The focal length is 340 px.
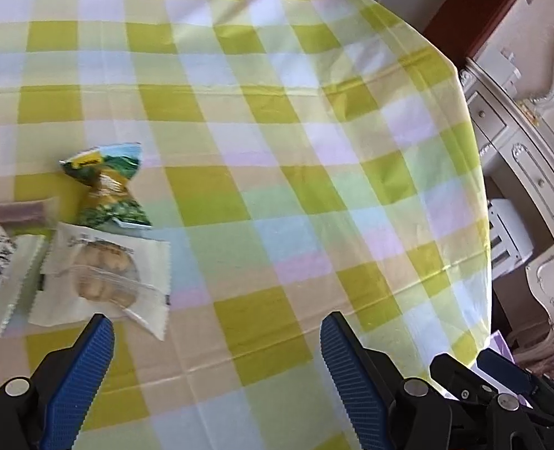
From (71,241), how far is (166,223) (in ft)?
0.23

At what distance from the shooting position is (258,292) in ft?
0.74

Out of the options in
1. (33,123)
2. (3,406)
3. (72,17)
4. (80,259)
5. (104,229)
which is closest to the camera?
(3,406)

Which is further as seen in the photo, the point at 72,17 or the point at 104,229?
the point at 72,17

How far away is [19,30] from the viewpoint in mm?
240

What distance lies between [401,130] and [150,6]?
344 mm

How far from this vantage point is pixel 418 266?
34.3cm

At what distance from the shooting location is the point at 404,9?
62.04 inches

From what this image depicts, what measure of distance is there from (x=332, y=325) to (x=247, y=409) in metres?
0.11

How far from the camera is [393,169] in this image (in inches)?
15.12

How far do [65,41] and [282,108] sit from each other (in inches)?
9.76

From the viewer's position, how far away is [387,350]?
256 millimetres

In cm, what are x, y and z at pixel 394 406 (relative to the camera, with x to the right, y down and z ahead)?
(3.0, 4.3, 7.2)

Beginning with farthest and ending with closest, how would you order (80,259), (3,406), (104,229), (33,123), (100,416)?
(33,123) > (104,229) > (80,259) > (100,416) > (3,406)

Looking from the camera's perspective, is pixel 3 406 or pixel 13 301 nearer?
pixel 3 406

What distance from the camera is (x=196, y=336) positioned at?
188 mm

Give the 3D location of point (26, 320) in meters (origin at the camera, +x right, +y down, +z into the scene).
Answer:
(-0.129, 0.051, 0.139)

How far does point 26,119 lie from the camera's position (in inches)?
8.17

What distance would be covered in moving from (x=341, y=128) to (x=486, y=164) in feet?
3.97

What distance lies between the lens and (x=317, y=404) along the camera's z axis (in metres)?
0.20

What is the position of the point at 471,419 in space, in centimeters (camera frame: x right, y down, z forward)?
(5.7, 5.2, 7.4)

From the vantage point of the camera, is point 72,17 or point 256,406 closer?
point 256,406

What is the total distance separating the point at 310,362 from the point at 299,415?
0.04 m
